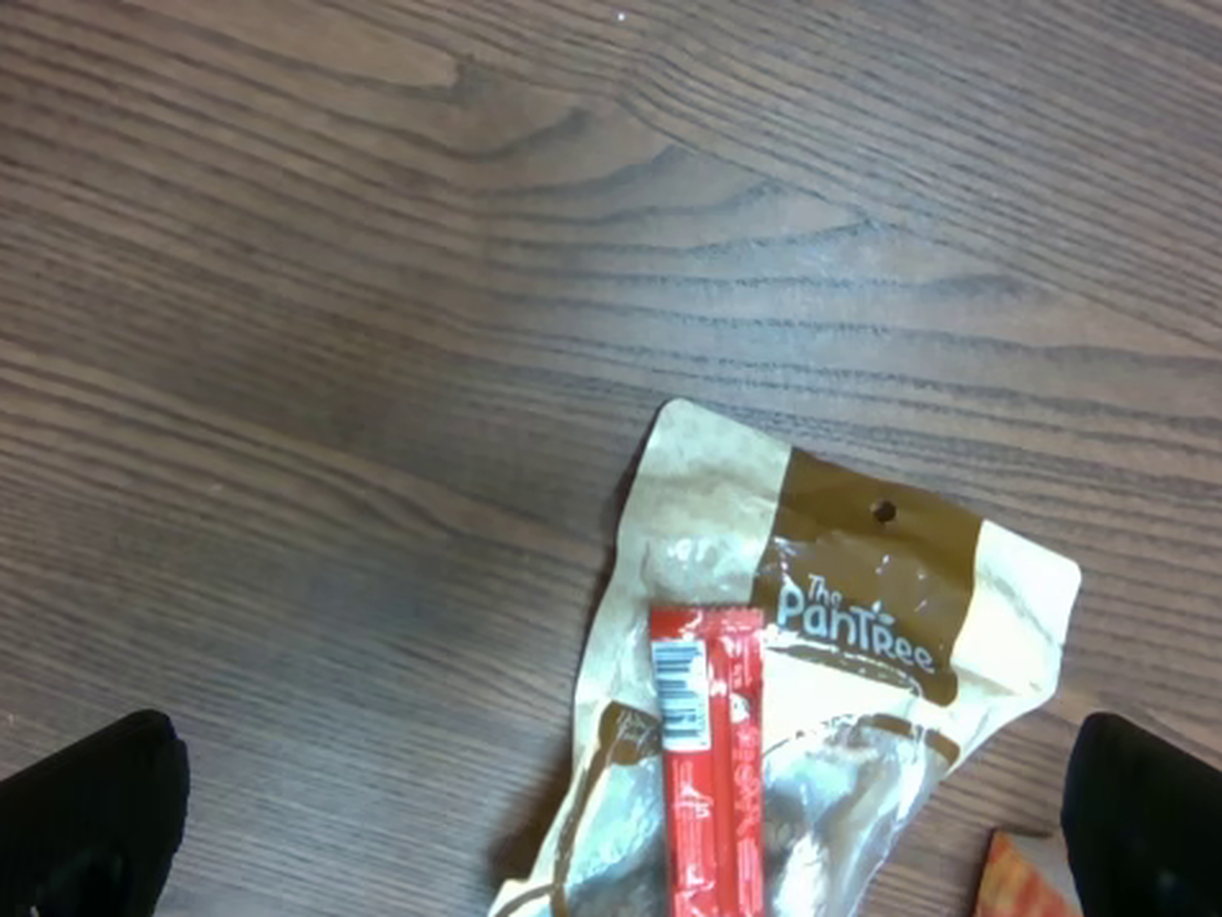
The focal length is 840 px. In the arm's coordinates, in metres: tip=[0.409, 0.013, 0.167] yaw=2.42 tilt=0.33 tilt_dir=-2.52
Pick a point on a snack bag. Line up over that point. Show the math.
Snack bag: pixel (910, 599)
Spot straight below the gripper: (570, 496)
Gap right in the image: about 0.104 m
Gap up in the image: about -0.029 m
Image right, in the arm's axes = (cos(yaw), sin(yaw)) = (cos(2.42), sin(2.42)) = (-0.751, 0.661)
Image up, in the arm's axes = (-sin(yaw), cos(yaw)) = (-0.661, -0.751)
Move = gap right * image right + gap up * image up = 0.104 * (-0.751, 0.661) + (-0.029) * (-0.661, -0.751) = (-0.059, 0.091) m
Goal = tip + move = (0.409, 0.013) + (-0.059, 0.091) = (0.350, 0.104) m
Length of the move = sqrt((-0.059)^2 + 0.091^2) = 0.108 m
Lined up to begin with (within 0.02 m)? 0.108 >= 0.02, so no
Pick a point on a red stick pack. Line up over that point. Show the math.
Red stick pack: pixel (704, 638)
Spot straight below the gripper: (570, 496)
Gap right in the image: about 0.038 m
Gap up in the image: about -0.036 m
Image right, in the arm's axes = (cos(yaw), sin(yaw)) = (cos(2.42), sin(2.42)) = (-0.751, 0.661)
Image up, in the arm's axes = (-sin(yaw), cos(yaw)) = (-0.661, -0.751)
Move = gap right * image right + gap up * image up = 0.038 * (-0.751, 0.661) + (-0.036) * (-0.661, -0.751) = (-0.005, 0.052) m
Goal = tip + move = (0.409, 0.013) + (-0.005, 0.052) = (0.404, 0.065) m
Length of the move = sqrt((-0.005)^2 + 0.052^2) = 0.052 m
Lined up to begin with (within 0.02 m)? 0.052 >= 0.02, so no
